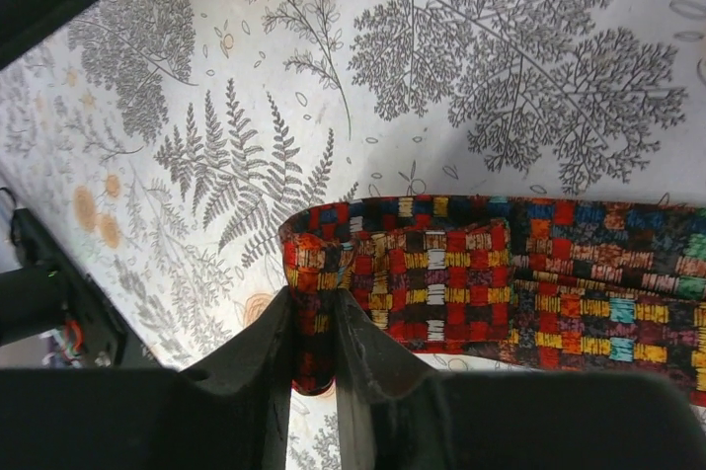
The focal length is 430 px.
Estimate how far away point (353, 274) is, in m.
0.14
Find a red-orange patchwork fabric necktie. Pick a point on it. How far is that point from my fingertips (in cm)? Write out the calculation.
Where the fingertips would meet: pixel (315, 294), depth ≈ 14.9 cm
Red-orange patchwork fabric necktie: pixel (545, 283), depth ≈ 14.4 cm
Ahead = object depth - fingertip depth = 14.4 - 14.9 = -0.5 cm
Right of the fingertips ≈ 7.8 cm
Down from the fingertips ≈ -0.4 cm
Straight-line distance = √(ahead² + right² + down²) = √((-0.5)² + 7.8² + (-0.4)²) = 7.8 cm
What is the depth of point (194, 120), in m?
0.26
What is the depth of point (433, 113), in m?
0.17
